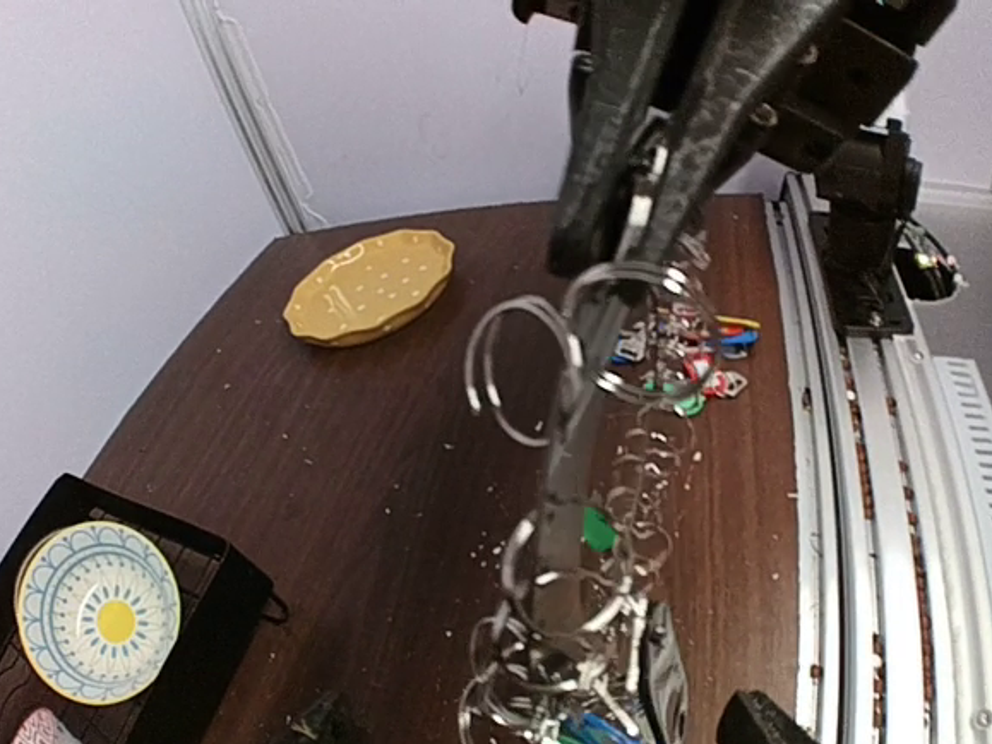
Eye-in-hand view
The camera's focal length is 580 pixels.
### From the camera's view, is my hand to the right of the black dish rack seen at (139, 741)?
Yes

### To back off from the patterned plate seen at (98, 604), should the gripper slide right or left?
Right

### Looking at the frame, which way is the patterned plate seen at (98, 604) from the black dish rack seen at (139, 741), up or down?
Up

